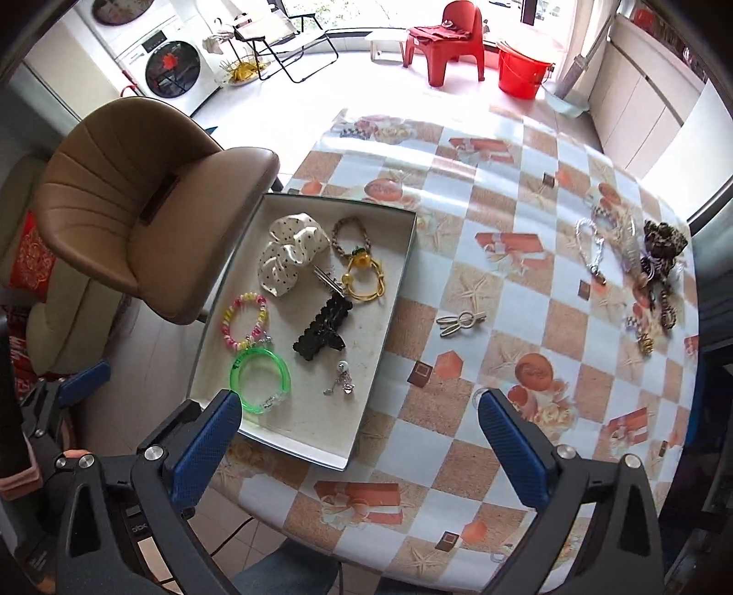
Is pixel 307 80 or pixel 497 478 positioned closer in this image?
pixel 497 478

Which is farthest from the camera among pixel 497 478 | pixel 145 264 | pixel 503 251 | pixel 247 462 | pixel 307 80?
pixel 307 80

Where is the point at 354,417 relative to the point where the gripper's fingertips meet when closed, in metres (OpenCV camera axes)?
(-0.006, 0.075, 0.157)

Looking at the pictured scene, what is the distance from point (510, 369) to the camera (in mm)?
275

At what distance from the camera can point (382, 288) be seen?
1.032 feet

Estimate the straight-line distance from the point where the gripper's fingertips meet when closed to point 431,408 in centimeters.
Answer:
18.0

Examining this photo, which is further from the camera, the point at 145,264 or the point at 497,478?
the point at 145,264

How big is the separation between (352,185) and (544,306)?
0.301 metres

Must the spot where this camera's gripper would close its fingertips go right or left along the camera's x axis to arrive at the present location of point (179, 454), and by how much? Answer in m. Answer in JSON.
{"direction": "left", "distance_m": 0.058}

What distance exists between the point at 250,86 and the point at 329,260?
6.972 feet

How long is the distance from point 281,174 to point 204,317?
83.0cm

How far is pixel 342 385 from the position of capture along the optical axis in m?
0.297

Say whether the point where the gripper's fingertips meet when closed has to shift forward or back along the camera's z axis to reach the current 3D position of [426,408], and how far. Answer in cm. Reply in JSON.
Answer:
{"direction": "forward", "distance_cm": 15.1}

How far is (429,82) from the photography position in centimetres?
117.0

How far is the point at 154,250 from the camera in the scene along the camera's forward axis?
0.565 meters

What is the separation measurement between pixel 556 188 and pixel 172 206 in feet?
2.782

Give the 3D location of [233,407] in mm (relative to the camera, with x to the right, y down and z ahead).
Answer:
(-52, 40, 105)

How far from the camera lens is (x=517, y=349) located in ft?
0.915

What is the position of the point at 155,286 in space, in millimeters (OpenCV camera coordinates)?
(-476, -62, 534)

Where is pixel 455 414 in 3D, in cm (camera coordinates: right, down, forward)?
(10.2, 10.9, 27.3)

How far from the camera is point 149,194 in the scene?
0.624 m

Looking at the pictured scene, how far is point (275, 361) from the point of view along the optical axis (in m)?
0.313

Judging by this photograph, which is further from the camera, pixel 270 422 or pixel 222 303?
pixel 222 303

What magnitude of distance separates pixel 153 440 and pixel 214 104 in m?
2.367

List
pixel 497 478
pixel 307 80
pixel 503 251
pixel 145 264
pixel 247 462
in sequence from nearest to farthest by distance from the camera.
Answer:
pixel 497 478 → pixel 247 462 → pixel 503 251 → pixel 145 264 → pixel 307 80

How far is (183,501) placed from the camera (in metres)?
0.060

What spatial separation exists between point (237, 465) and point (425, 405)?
0.237 metres
